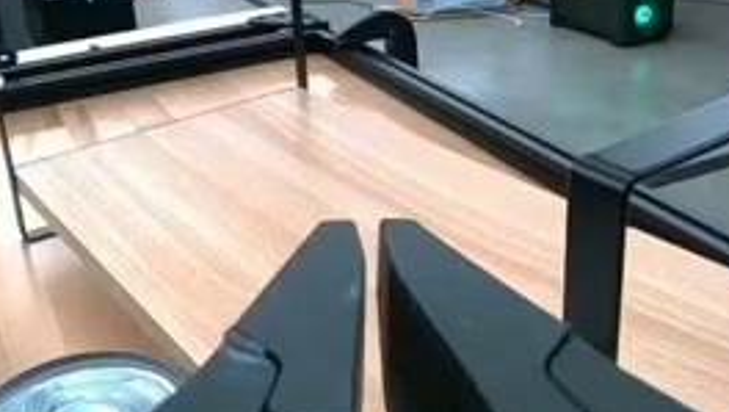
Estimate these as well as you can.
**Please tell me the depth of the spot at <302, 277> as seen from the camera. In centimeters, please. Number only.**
8.6

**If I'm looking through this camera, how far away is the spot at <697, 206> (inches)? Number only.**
19.9

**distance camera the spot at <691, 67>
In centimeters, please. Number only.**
313.2

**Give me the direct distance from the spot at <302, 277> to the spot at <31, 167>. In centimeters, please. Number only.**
44.0

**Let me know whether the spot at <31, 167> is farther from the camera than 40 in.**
Nope

